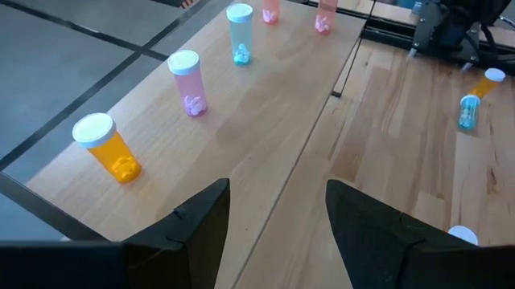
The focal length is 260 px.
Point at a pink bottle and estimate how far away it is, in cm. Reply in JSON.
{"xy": [185, 59], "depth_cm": 21.9}
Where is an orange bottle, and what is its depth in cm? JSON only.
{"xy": [97, 136], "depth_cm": 17.2}
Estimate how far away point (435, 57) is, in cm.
55.3
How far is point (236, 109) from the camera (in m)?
0.27
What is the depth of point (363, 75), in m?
0.52
